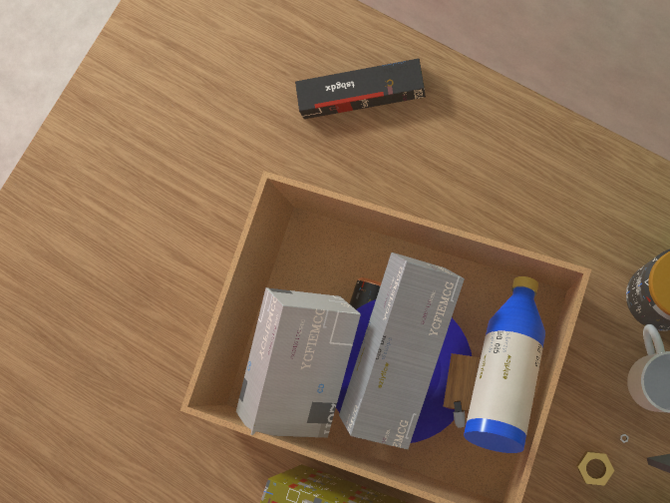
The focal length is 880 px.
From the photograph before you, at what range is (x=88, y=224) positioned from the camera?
126.6 centimetres

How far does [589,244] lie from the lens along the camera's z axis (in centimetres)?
115.6

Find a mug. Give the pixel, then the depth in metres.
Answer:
(665, 377), 1.111 metres

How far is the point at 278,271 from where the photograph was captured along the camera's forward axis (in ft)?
3.969

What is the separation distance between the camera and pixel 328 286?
119.6 cm

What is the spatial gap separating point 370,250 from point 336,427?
0.242 meters

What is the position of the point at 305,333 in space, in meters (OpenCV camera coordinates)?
(-0.033, 0.093, 0.999)

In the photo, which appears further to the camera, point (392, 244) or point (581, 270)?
point (392, 244)

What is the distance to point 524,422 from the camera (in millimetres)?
967

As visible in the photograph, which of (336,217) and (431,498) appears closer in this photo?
(431,498)

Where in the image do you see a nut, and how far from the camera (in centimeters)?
(605, 472), 108.8 centimeters

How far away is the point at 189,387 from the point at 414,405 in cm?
26.3

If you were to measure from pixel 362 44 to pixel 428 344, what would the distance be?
18.65 inches

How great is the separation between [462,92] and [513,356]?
0.409 m

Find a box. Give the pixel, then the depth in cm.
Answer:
(400, 350), 99.8 cm

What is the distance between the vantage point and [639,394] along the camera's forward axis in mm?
1058

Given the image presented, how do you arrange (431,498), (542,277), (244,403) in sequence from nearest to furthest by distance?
(431,498)
(244,403)
(542,277)

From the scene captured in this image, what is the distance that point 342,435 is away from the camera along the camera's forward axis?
1161 mm

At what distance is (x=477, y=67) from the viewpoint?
47.90 inches

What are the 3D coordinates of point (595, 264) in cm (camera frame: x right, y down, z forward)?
(34.3, 1.8, 115.0)
